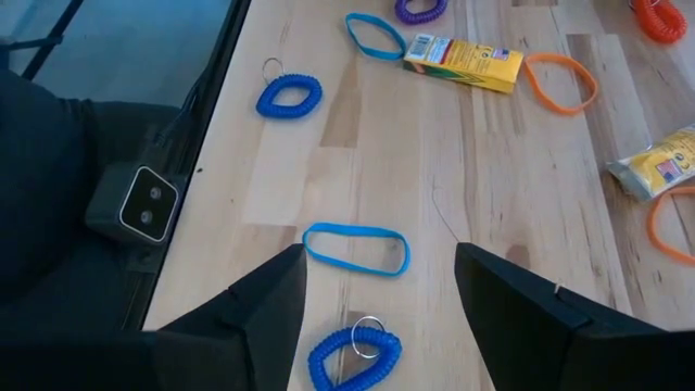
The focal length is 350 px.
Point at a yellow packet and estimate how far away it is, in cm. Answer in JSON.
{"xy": [647, 173], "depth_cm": 23.3}
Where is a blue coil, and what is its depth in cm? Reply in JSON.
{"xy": [272, 110], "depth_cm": 30.1}
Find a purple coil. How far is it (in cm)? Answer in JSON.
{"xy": [411, 17], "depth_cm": 34.0}
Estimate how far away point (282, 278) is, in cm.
7.9
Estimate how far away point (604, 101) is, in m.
0.29
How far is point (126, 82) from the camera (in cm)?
149.6
